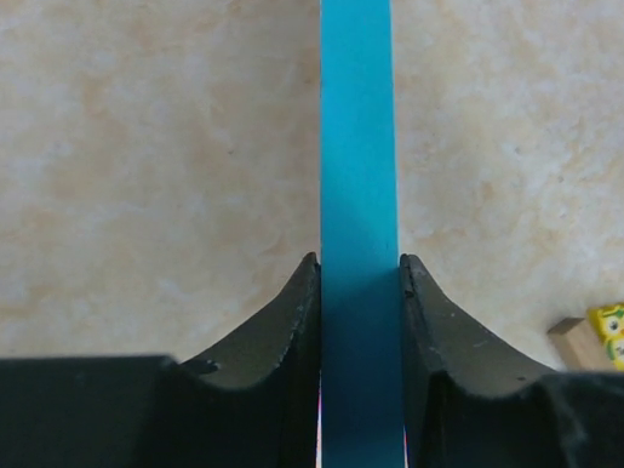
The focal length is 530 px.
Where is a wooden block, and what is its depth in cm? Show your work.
Position in the image: (572, 334)
Edges: (562, 360), (597, 339)
Size in the image = sqrt((597 - 562)**2 + (360 - 339)**2) = 41 px
Actual size ~ 3.8 cm
Distance from the camera = focal length * actual size / size in the image = 530 * 3.8 / 41 = 49.1 cm
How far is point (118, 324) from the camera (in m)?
0.412
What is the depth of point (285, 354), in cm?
7.9
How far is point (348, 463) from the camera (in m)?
0.126
